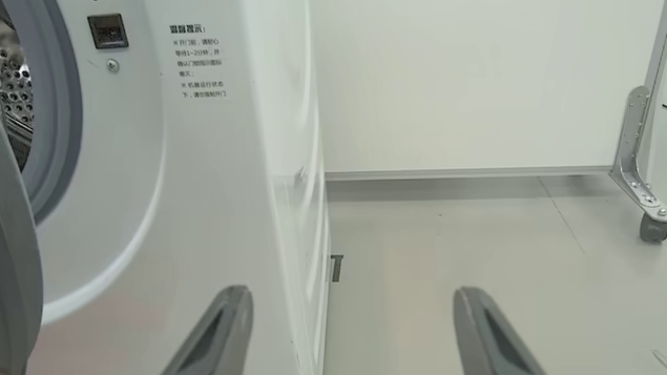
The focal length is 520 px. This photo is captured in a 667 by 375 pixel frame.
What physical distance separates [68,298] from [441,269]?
623 millimetres

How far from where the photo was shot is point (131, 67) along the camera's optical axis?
36.1cm

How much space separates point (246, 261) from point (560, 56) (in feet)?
2.480

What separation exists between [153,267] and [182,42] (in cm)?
17.2

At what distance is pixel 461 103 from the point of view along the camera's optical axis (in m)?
0.984

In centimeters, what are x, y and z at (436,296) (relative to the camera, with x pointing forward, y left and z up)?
(81.8, -16.6, -17.4)

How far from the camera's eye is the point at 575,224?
999 millimetres

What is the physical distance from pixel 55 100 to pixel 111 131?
4.0 centimetres

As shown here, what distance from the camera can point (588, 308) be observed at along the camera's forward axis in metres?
0.772

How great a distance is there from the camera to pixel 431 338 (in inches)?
28.67

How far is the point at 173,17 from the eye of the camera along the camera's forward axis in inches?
12.98

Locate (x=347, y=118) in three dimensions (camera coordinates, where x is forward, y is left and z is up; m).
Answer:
(1.012, -0.024, 0.127)

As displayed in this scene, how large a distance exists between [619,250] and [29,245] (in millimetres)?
942

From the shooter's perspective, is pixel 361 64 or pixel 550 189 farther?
pixel 550 189

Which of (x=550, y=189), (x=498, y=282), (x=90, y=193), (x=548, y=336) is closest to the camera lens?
(x=90, y=193)

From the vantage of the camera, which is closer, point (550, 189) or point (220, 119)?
point (220, 119)

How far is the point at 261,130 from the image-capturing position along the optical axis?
1.184 ft

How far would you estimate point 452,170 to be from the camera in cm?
104.8

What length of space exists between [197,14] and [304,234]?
0.823 feet

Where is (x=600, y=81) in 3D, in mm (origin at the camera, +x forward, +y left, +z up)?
(951, -467, 183)

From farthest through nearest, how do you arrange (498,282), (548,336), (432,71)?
(432,71) > (498,282) > (548,336)

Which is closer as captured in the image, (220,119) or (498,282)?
(220,119)

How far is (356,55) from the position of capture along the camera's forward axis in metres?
0.958
